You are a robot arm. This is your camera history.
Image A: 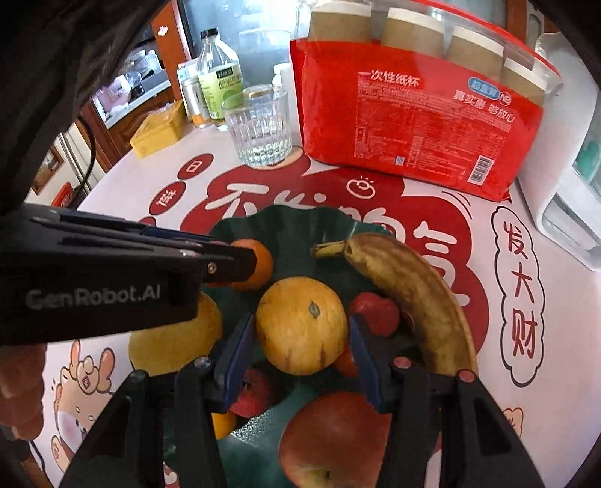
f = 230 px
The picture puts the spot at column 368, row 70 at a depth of 144 mm.
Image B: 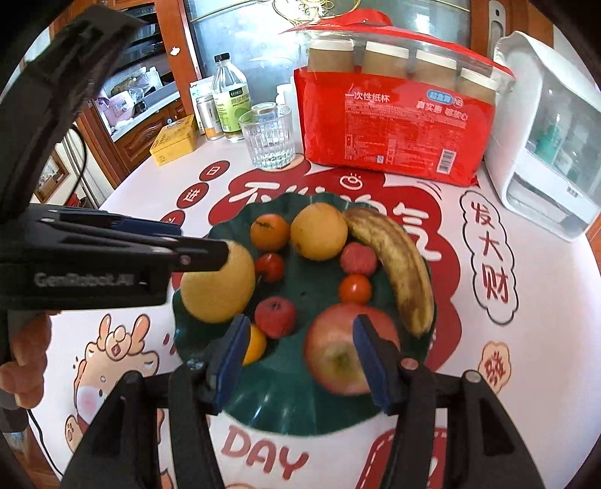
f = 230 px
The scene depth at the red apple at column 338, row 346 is 133 mm.
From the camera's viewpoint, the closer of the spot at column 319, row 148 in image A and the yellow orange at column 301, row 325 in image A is the yellow orange at column 301, row 325 in image A.
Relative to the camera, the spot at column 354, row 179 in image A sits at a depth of 248 mm.
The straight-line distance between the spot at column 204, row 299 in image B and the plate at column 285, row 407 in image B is 106 mm.
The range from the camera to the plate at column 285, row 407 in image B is 152 mm.
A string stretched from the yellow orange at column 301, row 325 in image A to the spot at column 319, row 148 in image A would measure 212 mm.
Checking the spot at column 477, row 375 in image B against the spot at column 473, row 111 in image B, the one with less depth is the spot at column 477, row 375 in image B.
